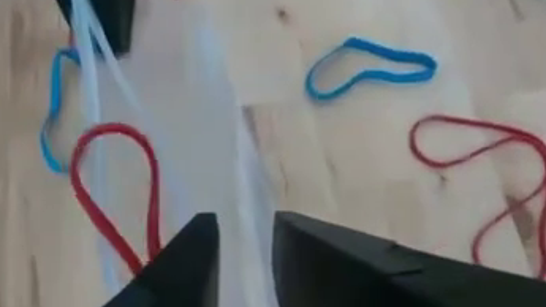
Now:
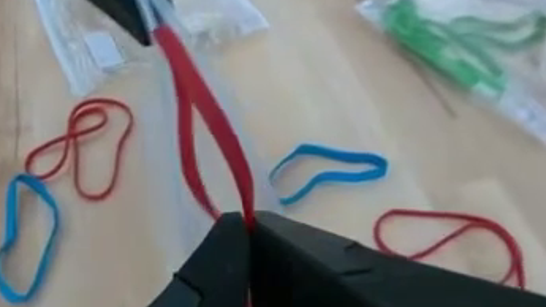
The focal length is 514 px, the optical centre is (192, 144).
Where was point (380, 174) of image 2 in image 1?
[427, 77]
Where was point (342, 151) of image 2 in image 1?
[391, 48]
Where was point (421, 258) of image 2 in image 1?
[452, 167]
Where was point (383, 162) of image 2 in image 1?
[433, 63]
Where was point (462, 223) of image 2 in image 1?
[503, 135]
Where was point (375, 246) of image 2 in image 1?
[409, 148]
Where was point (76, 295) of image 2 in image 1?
[115, 168]
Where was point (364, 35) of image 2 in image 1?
out of view
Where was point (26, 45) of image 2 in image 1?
out of view
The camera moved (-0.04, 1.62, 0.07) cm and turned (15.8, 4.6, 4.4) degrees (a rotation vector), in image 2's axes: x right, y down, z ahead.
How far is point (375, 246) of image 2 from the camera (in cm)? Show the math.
Same point in image 1: (409, 148)
Lens distortion: small
Corrected for the turn = (409, 148) rotated by (-15.8, -4.6, -4.4) degrees = (374, 276)
Disparity in y = 276 − 246 = 30 px
Pixels from centre = 276 − 144 = 132 px
Depth = (focal length × move down − pixels from centre × move ahead) / disparity = (514 × 1.62 − 132 × 0.07) / 30 = (832.68 − 9.24) / 30 = 823.44 / 30 = 27.4 cm
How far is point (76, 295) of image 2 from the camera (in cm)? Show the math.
Same point in image 1: (115, 168)
Lens distortion: small
Corrected for the turn = (115, 168) rotated by (-15.8, -4.6, -4.4) degrees = (74, 325)
Disparity in y = 325 − 295 = 30 px
Pixels from centre = 325 − 144 = 181 px
Depth = (focal length × move down − pixels from centre × move ahead) / disparity = (514 × 1.62 − 181 × 0.07) / 30 = (832.68 − 12.67) / 30 = 820.01 / 30 = 27.3 cm
